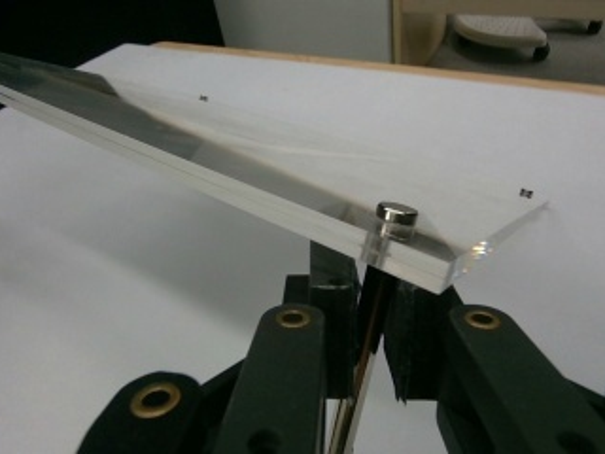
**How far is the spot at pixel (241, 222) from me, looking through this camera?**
Approximately 0.299 m.

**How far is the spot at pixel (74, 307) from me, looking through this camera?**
Approximately 0.268 m.

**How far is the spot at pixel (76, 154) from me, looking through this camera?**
Approximately 0.410 m.

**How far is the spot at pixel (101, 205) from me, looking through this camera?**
Approximately 0.342 m.

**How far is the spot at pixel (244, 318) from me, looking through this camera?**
Approximately 0.239 m.

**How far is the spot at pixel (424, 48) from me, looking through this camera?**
Approximately 1.631 m.

